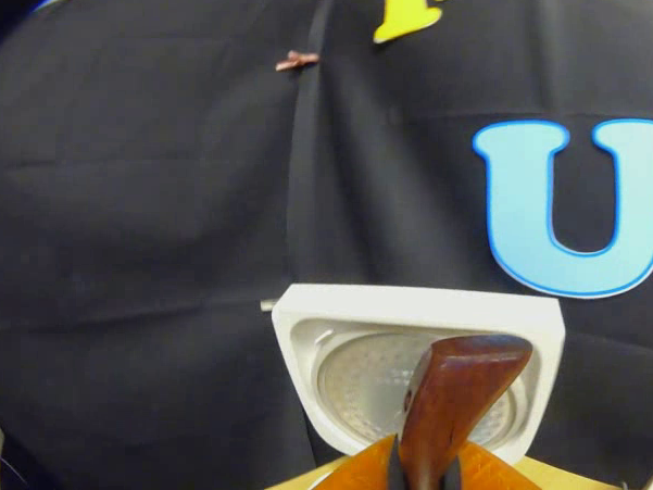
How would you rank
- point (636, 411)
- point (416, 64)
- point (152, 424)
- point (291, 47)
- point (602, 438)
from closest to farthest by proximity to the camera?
point (636, 411) < point (602, 438) < point (416, 64) < point (152, 424) < point (291, 47)

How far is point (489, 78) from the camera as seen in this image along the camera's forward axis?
20.07 inches

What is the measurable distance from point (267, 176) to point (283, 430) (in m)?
0.845

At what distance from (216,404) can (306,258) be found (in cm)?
54.6

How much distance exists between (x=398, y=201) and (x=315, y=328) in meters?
0.437

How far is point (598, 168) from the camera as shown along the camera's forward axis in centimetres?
38.5

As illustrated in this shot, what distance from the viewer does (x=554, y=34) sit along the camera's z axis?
15.87 inches

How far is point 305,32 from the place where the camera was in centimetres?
78.8

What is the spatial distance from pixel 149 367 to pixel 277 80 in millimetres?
928

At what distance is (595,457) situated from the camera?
1.180ft

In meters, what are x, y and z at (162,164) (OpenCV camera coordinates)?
(-0.447, -0.244, 0.828)

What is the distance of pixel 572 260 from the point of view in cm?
42.1

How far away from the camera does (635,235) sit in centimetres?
33.9

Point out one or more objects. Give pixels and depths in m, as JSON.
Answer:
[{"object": "wooden spoon", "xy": [442, 414], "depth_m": 0.083}]

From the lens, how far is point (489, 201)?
20.87 inches

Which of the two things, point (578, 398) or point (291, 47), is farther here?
point (291, 47)

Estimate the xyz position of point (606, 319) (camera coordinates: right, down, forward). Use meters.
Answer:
(0.403, 0.119, 0.376)

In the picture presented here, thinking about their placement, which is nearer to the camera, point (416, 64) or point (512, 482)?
point (512, 482)
